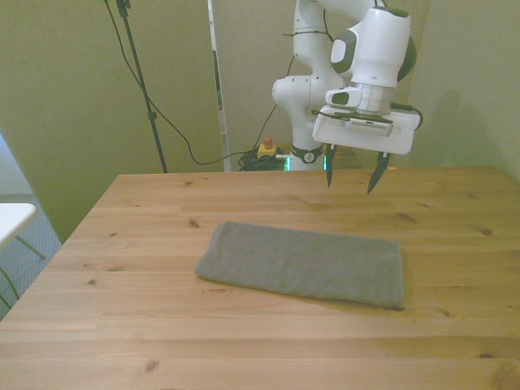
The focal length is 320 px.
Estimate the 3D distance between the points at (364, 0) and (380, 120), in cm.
31.3
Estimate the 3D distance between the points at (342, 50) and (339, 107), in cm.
11.4
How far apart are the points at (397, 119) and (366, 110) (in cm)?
7.1
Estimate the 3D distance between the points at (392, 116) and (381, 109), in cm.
3.7
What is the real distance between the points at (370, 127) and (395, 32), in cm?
17.0
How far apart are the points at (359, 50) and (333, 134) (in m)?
0.16
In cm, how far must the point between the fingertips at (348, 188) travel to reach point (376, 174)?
6.7
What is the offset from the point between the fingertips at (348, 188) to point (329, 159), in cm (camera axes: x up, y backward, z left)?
6.1, 2.8, 5.0
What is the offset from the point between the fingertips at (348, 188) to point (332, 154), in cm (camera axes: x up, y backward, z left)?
7.0, 3.4, 4.4
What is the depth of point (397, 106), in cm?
62.9
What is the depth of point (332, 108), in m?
0.63
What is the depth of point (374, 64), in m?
0.57
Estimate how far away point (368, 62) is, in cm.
57.9
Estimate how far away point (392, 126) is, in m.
0.64
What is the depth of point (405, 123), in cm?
62.5
